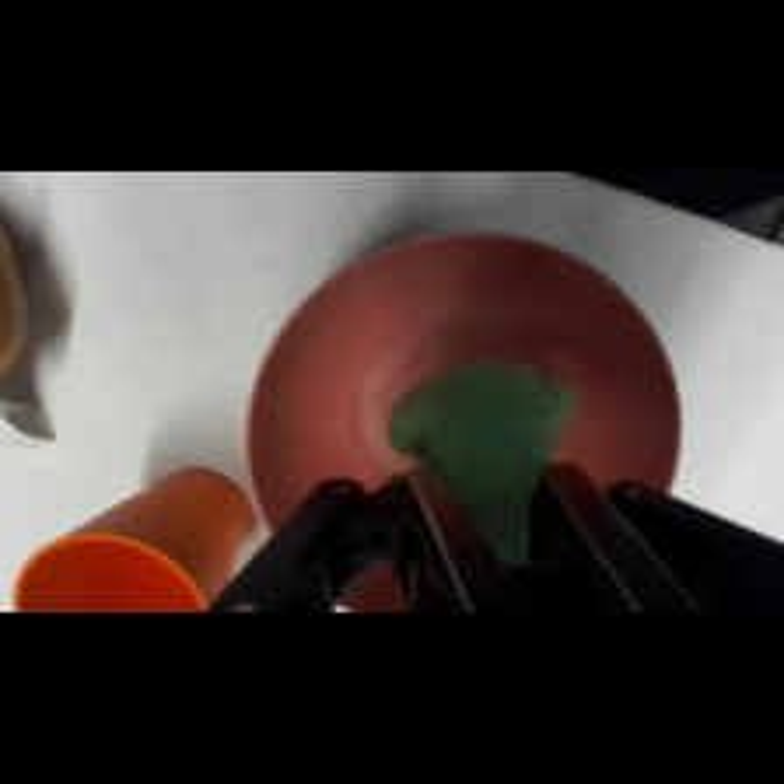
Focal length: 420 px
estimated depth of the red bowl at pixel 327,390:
20.6 cm
